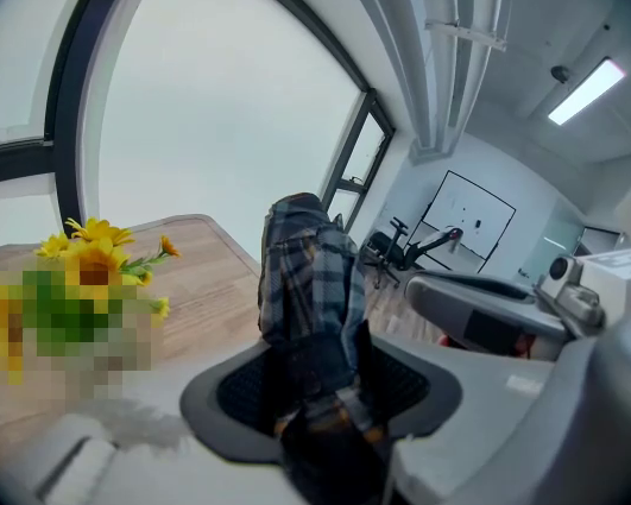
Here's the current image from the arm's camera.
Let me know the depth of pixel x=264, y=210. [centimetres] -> 117.9
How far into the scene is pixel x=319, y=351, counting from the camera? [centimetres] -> 8.5
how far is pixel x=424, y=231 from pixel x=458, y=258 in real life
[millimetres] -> 660
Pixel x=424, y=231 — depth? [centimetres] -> 249.4
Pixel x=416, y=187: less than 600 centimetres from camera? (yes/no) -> yes
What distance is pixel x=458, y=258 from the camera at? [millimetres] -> 2296
